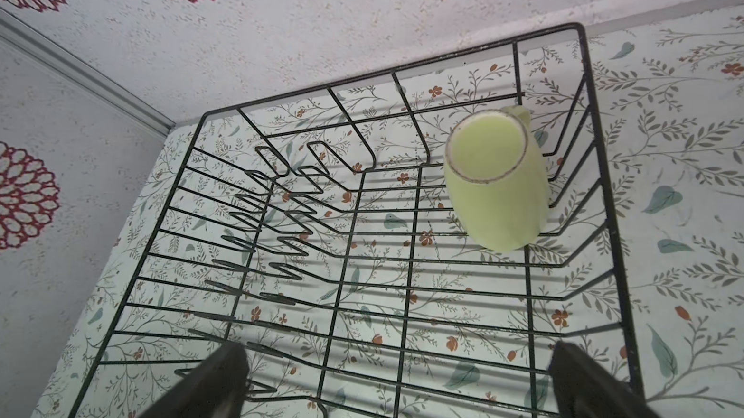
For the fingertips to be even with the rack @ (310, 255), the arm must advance 0.26 meters.
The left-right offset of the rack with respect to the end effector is 0.11 meters to the left.
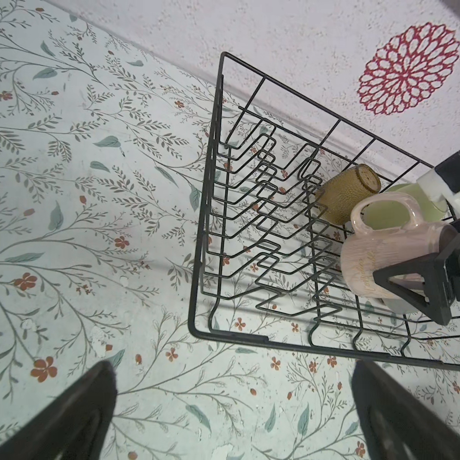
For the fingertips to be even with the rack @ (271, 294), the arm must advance 0.22 meters.
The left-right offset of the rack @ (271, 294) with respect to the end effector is 0.05 meters to the right.
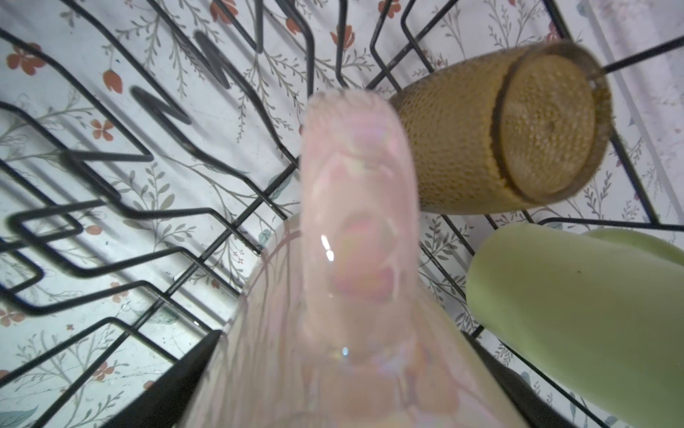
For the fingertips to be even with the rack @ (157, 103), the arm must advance 0.09 meters.
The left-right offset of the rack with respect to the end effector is 0.11 meters to the left.
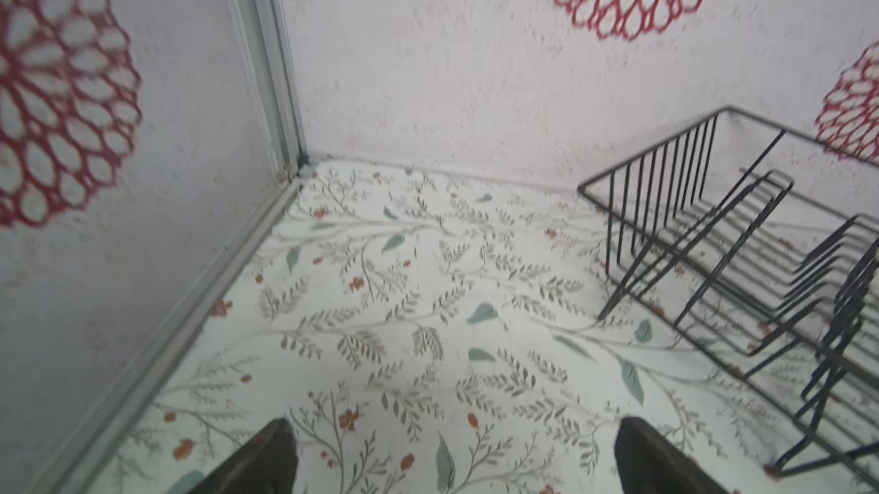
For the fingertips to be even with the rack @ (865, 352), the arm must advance 0.17 meters.
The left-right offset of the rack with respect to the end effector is 0.37 meters to the right.
